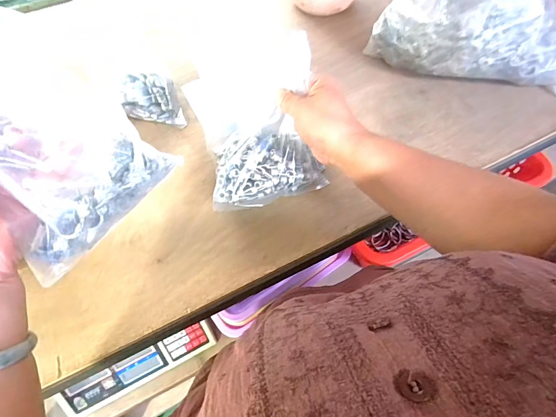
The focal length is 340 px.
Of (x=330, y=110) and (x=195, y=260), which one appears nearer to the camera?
(x=330, y=110)

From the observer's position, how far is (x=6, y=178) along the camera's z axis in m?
0.216

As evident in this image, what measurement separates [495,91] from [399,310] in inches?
17.13

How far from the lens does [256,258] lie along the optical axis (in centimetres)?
36.4

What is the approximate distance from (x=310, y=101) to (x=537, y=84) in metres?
0.353

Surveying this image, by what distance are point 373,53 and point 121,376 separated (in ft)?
2.245

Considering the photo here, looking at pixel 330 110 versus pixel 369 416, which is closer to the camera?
pixel 369 416

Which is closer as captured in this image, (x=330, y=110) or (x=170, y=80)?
(x=330, y=110)

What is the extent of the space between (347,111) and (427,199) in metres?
0.111

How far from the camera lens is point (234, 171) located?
37.7 centimetres

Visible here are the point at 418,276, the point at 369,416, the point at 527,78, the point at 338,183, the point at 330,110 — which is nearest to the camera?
the point at 369,416

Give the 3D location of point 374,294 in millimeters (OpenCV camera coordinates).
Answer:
(60, 54, 214)

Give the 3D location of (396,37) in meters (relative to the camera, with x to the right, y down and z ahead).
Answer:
(0.159, -0.231, 0.463)

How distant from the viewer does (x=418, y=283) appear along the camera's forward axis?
19.9 centimetres

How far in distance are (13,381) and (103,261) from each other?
0.158 meters

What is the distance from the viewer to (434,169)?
0.302 meters

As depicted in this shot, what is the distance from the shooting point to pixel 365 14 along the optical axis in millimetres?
571

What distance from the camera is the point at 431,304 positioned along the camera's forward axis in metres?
0.182

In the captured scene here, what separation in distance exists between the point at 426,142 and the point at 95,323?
0.431 meters

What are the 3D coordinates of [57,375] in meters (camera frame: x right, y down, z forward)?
(-0.201, 0.152, 0.314)

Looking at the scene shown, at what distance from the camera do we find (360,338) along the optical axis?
0.172 m

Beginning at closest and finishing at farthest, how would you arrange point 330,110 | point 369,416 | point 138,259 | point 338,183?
point 369,416, point 330,110, point 138,259, point 338,183

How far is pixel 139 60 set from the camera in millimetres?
464
